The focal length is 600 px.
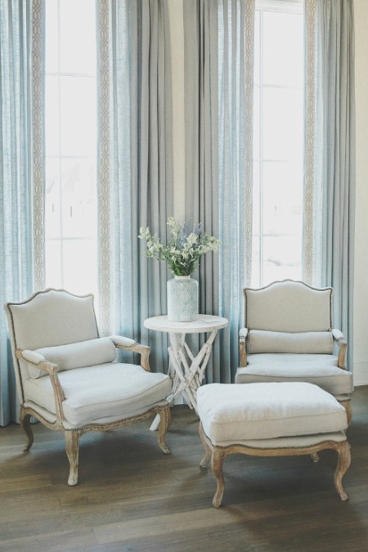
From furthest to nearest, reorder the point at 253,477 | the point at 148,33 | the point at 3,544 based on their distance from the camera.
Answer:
the point at 148,33
the point at 253,477
the point at 3,544

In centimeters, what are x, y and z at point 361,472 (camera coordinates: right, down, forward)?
(101, 111, 348)

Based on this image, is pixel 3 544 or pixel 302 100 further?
pixel 302 100

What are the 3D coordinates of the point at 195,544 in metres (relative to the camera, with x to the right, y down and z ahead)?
(0.05, 1.19, 2.75)

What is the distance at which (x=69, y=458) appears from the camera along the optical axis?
132 inches

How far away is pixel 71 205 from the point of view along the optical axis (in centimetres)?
445

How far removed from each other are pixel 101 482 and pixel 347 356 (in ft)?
7.97

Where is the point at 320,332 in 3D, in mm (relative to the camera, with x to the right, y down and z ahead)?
(996, 411, 4444)

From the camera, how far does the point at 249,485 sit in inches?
131

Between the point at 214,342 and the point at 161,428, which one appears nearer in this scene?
the point at 161,428

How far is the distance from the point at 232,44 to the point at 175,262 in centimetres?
172

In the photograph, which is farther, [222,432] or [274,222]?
[274,222]

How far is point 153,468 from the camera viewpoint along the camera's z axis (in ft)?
11.6

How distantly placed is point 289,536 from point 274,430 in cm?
49

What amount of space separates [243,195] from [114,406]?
1994 mm

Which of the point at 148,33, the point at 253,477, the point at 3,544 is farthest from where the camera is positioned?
the point at 148,33

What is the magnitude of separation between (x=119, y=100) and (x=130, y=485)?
2.60 meters

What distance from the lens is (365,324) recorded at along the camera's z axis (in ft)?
17.1

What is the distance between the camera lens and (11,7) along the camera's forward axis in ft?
13.1

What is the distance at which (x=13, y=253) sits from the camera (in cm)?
418

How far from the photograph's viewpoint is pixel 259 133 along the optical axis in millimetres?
4796

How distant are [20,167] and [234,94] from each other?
66.0 inches

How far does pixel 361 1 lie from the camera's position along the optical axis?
4.85m
